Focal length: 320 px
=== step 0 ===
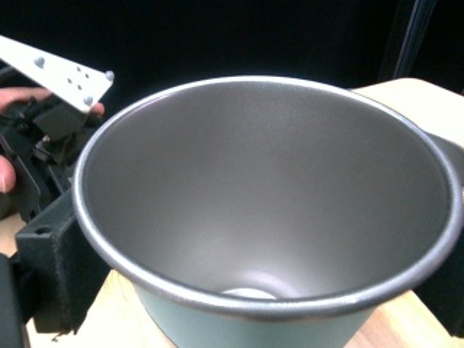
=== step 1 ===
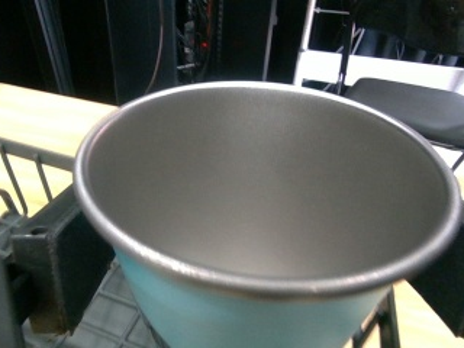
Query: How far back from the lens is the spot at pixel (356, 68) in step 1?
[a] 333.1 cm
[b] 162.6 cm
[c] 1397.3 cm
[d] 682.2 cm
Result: b
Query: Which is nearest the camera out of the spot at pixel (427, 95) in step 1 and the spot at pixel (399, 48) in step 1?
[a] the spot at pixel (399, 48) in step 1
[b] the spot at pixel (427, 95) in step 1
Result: b
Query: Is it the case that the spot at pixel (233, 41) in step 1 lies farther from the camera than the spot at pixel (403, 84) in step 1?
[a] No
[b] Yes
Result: b
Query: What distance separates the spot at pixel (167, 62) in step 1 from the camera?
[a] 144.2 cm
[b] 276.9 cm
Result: a
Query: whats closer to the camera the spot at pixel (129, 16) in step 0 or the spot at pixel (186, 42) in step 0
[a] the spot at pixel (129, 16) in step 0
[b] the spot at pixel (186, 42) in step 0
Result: a
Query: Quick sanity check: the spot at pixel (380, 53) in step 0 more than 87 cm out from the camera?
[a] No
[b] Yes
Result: b
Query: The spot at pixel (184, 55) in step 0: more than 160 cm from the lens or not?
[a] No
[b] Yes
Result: a
